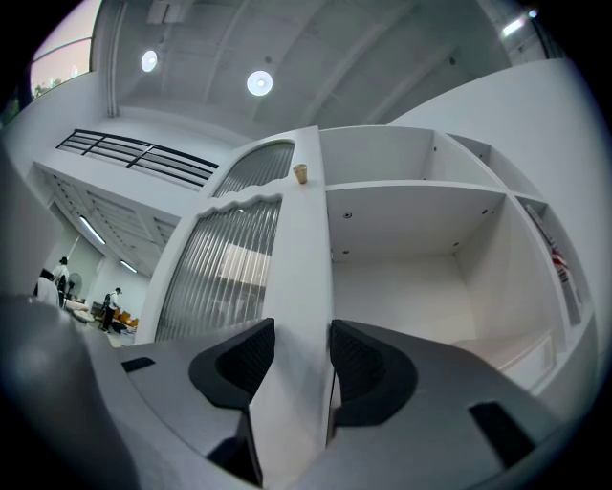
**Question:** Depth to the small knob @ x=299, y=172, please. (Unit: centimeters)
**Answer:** 15.5 cm

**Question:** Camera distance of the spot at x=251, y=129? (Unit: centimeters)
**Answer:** 275.8 cm

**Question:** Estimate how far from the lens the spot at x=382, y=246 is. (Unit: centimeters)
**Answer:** 30.9 cm

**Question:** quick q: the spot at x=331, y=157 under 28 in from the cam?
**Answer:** yes

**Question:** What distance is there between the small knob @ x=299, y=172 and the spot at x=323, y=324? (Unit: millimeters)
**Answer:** 156 mm

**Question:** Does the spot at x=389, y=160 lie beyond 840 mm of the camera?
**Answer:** no

